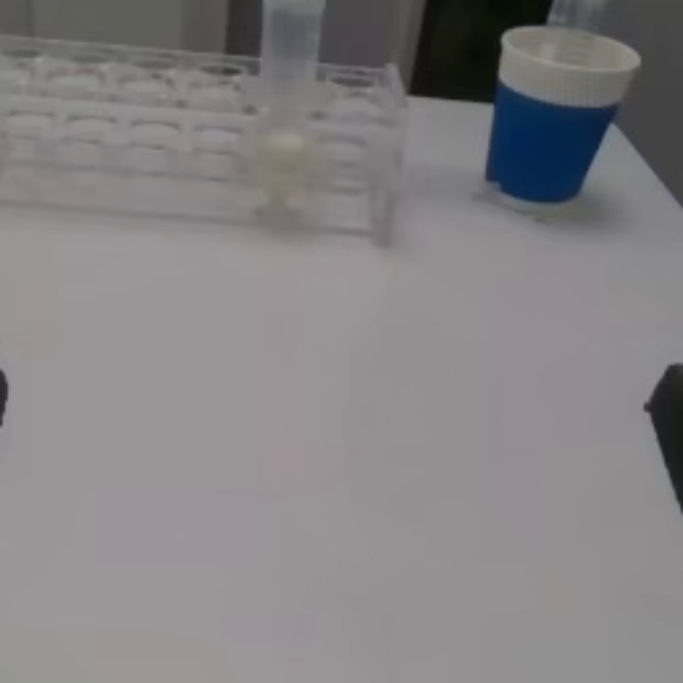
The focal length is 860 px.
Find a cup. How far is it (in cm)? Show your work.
Location: (568, 69)
Edge pixels: (551, 204), (573, 29)
Size in the image = sqrt((573 - 551)**2 + (204 - 29)**2) = 176 px
Actual size ~ 9.8 cm
Distance from the camera = focal length * actual size / size in the image = 860 * 9.8 / 176 = 47.9 cm
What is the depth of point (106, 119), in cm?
46.4
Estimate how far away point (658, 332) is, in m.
0.427
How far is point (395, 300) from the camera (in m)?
0.429
